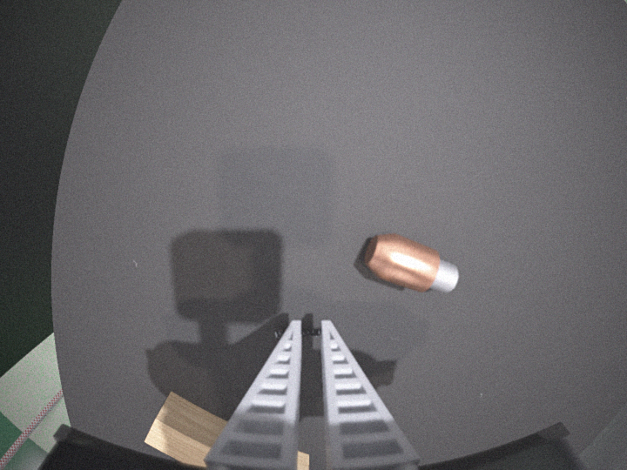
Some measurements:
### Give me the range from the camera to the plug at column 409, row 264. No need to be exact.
It's about 4in away.

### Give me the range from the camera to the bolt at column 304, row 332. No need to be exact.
It's about 5in away.

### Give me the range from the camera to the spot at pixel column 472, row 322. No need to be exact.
It's about 5in away.

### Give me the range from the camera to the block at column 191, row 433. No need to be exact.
It's about 5in away.

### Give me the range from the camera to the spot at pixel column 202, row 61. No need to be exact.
It's about 4in away.

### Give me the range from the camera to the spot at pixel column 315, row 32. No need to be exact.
It's about 4in away.

